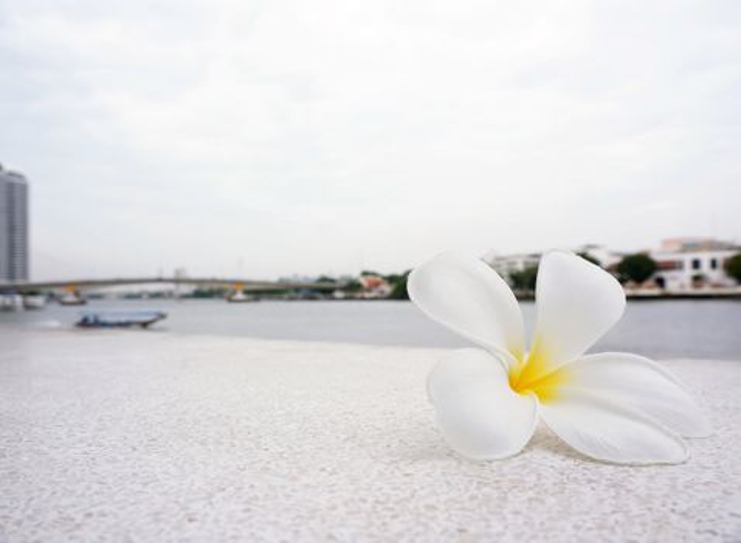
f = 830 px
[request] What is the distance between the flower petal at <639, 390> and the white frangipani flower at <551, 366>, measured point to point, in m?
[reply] ~0.020 metres
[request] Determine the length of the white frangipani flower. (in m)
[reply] Roughly 0.072 metres at its longest.
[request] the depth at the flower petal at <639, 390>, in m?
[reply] Estimated at 0.182 metres.
